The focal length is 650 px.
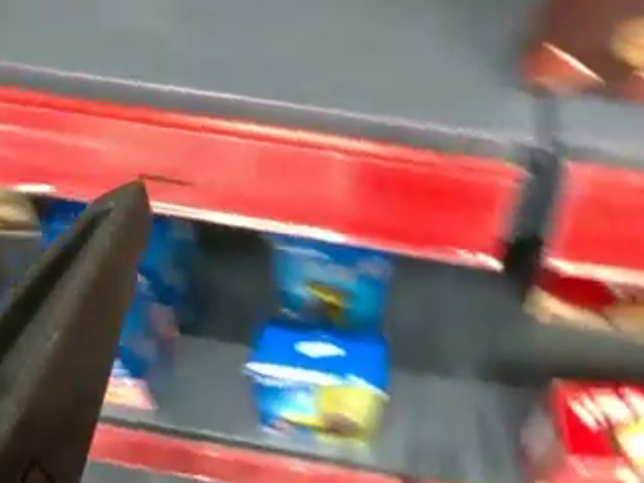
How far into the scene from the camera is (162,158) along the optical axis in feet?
0.764

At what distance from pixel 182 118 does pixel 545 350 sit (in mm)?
466

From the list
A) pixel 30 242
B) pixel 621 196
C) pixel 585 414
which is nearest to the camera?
pixel 621 196

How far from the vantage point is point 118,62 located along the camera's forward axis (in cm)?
23.4

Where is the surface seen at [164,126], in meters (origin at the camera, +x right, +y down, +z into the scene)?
(-0.054, -0.039, 0.226)

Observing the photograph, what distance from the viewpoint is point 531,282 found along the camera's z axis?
62.2 cm

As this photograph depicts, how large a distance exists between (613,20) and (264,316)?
1.459 ft

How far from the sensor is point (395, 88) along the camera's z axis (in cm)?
22.7

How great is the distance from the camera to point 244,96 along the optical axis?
22.5cm

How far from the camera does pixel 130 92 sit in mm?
229

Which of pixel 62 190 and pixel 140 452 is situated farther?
pixel 140 452

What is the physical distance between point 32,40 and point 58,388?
0.627ft

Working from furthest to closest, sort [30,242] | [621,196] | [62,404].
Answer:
[30,242] → [621,196] → [62,404]

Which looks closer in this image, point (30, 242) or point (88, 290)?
point (88, 290)

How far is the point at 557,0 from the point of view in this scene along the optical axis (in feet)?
0.645

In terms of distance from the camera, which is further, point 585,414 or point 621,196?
point 585,414

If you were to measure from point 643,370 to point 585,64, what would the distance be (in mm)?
454

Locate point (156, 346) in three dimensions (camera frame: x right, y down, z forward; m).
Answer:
(-0.131, 0.083, 0.528)

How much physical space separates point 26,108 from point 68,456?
0.173 meters

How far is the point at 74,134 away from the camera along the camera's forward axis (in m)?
0.234

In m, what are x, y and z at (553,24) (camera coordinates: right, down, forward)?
(0.074, -0.069, 0.203)

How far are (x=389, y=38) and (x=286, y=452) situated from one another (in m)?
0.391

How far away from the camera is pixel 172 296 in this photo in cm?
54.5
